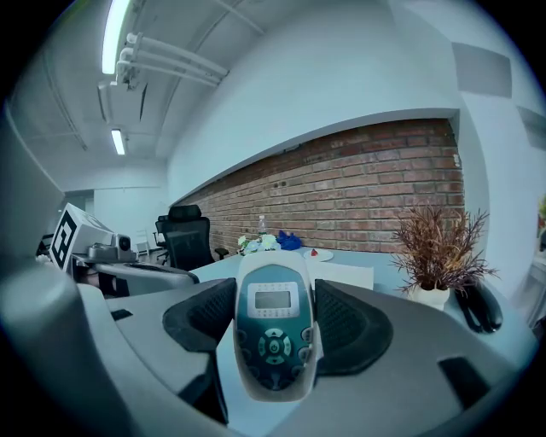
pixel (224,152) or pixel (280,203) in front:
Pixel (280,203)
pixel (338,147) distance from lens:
0.646 m
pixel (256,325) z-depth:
0.067 m
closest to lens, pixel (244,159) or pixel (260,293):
Pixel (260,293)
